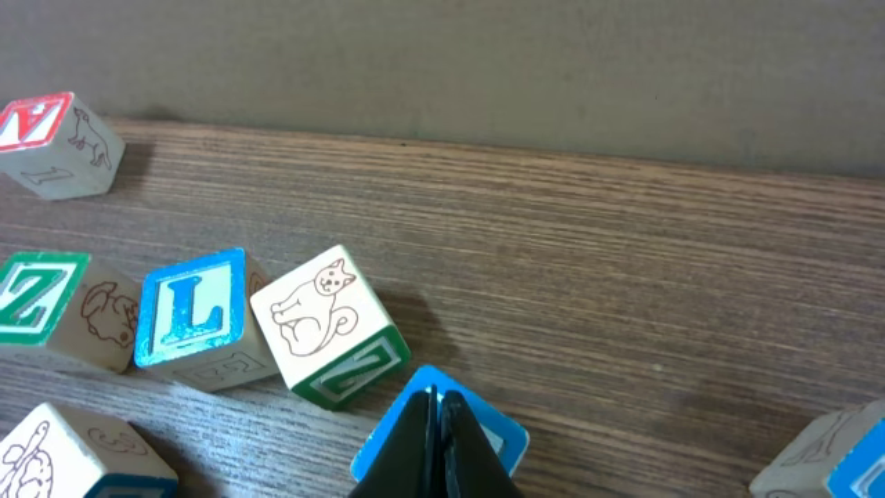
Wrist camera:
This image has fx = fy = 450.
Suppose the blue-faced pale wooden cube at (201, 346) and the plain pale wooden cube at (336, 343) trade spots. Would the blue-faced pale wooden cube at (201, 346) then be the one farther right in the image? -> yes
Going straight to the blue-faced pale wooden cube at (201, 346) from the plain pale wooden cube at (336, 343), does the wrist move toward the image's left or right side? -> left
